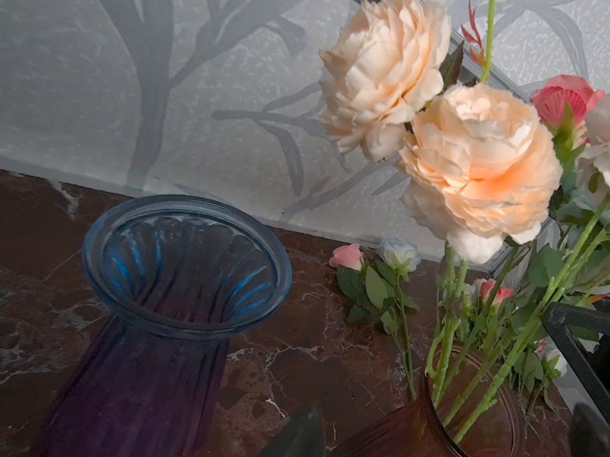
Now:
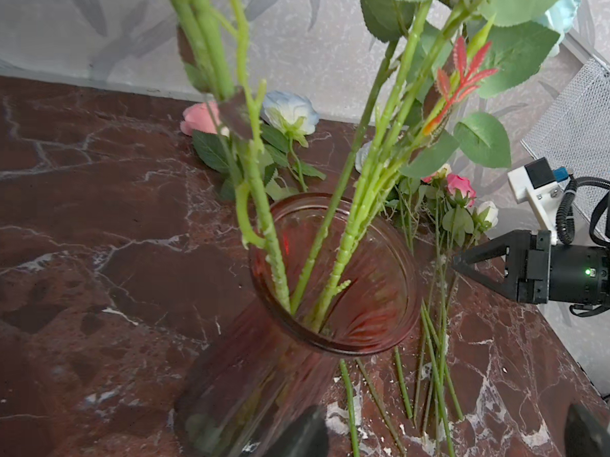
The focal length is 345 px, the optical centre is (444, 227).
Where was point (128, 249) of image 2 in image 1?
[286, 352]
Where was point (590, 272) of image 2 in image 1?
moved
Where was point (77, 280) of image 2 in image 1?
[255, 372]
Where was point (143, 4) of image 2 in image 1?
[327, 178]
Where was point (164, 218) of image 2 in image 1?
[310, 330]
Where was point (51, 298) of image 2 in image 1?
[239, 384]
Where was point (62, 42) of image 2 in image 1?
[273, 199]
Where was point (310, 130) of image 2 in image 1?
[413, 268]
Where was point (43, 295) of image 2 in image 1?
[236, 380]
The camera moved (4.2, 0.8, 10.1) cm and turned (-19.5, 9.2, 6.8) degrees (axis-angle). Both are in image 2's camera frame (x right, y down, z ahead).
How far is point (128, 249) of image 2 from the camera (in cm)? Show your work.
Match in image 1: (286, 352)
Lens distortion: small, but non-square pixels can throw off triangulation
Depth by eye ≈ 32.9 cm
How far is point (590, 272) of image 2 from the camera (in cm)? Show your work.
Match in image 1: it moved, so can't triangulate
Depth by eye ≈ 32.7 cm
